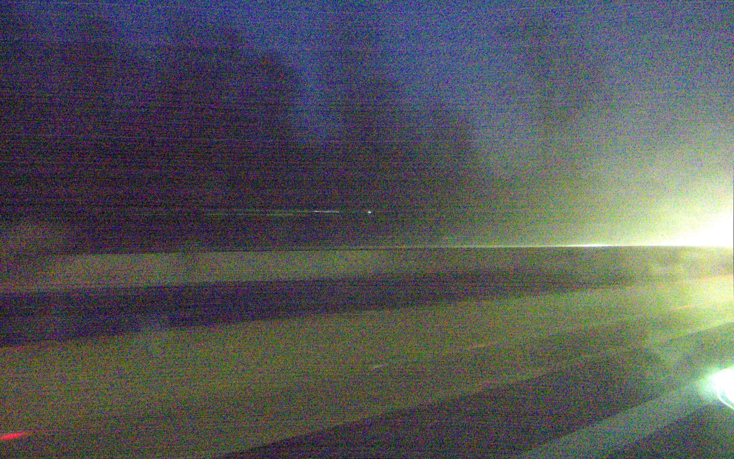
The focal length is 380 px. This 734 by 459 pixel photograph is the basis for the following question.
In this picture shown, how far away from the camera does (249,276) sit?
179 inches

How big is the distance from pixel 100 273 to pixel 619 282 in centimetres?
651

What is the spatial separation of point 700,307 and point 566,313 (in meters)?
3.95

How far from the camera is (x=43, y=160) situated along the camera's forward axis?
26867 millimetres

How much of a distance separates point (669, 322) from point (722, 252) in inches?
270

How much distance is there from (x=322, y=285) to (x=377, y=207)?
3744 centimetres

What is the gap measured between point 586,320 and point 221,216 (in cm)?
3134

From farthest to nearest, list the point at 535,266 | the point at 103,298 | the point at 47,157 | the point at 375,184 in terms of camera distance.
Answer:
1. the point at 375,184
2. the point at 47,157
3. the point at 535,266
4. the point at 103,298

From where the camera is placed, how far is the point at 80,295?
3.69 m

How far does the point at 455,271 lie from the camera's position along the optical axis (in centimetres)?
617

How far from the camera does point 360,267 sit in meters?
5.31

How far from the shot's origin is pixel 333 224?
34614mm

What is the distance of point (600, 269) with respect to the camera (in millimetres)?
6468

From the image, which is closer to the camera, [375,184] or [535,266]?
[535,266]

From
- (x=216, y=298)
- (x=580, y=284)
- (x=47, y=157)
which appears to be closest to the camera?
(x=216, y=298)

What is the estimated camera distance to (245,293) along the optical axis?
4493 mm

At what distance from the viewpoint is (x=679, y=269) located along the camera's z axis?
7279 mm

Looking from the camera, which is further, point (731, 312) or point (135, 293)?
point (731, 312)

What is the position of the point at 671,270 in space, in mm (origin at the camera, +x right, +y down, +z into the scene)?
(5782, 705, 7224)

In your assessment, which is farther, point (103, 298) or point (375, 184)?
point (375, 184)

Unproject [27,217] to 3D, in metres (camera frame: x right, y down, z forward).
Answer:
(-23.10, -0.97, 25.42)

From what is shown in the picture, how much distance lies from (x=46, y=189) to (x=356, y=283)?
94.5 ft

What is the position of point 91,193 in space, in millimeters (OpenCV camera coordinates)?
(-18499, -2446, 24990)
